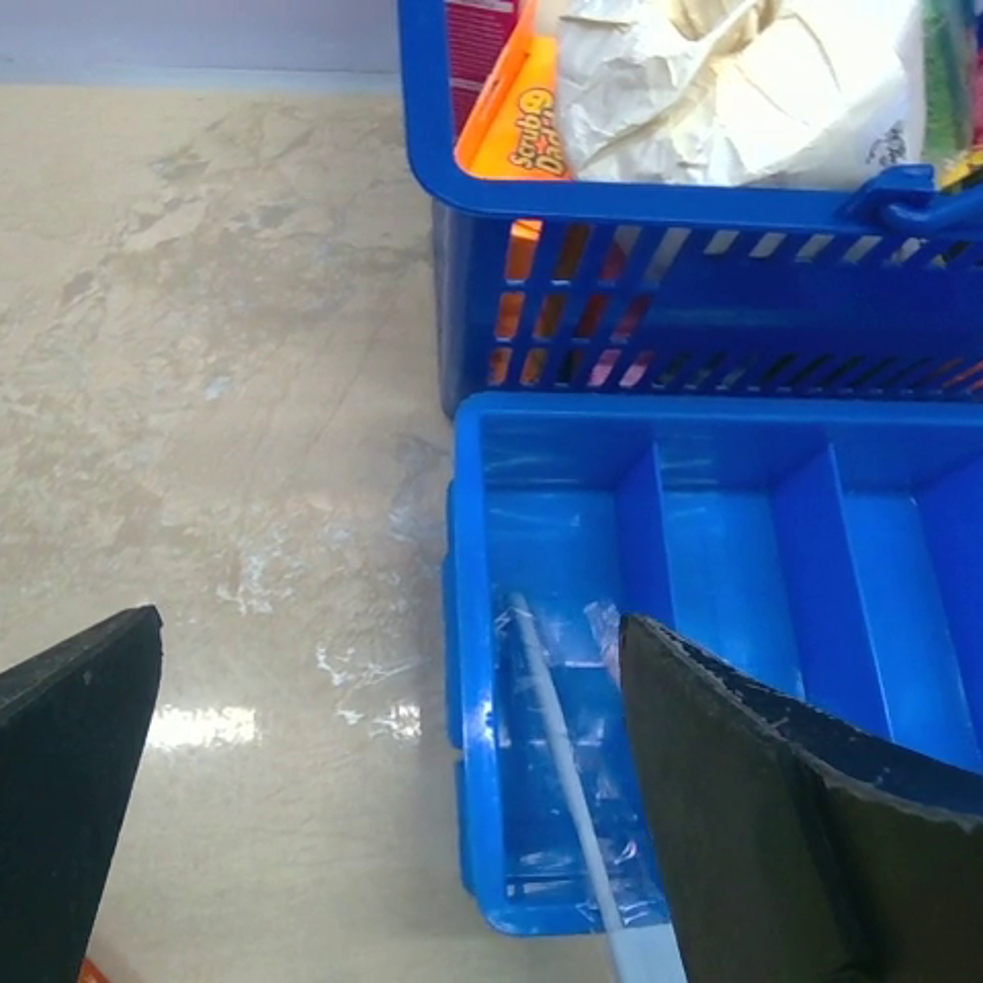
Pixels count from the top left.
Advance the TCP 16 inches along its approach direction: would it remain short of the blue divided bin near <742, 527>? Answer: no
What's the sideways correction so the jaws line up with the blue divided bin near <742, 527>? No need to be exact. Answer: About 17 centimeters right, I think.
